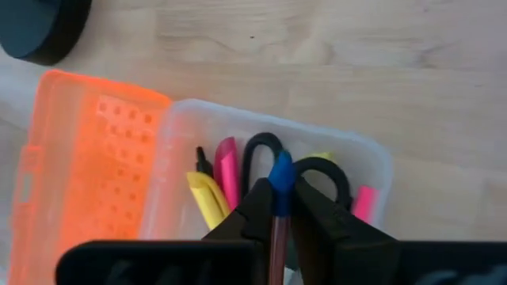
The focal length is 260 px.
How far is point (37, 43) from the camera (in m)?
0.261
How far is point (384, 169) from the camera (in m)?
0.130
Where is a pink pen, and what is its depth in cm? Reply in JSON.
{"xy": [226, 174], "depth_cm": 17.0}
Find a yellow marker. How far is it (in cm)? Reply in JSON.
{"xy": [210, 199], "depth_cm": 16.5}
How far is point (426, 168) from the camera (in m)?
0.128
